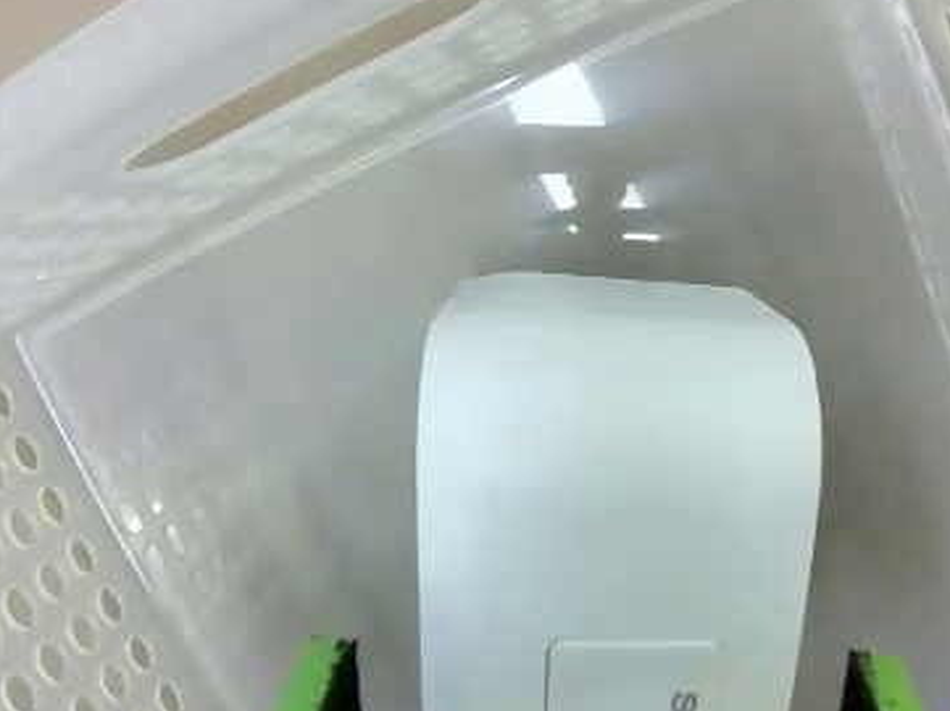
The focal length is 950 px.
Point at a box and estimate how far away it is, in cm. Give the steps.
Position in the image: (622, 443)
Opposite edges: (419, 629), (801, 629)
Size in the image = 801 - 419 = 382 px
Actual size ≈ 4.1 cm
Distance from the camera = focal length × actual size / size in the image = 950 × 4.1 / 382 = 10.2 cm
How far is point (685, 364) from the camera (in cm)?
9.5
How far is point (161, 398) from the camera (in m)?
0.18
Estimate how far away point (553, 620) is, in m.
0.10
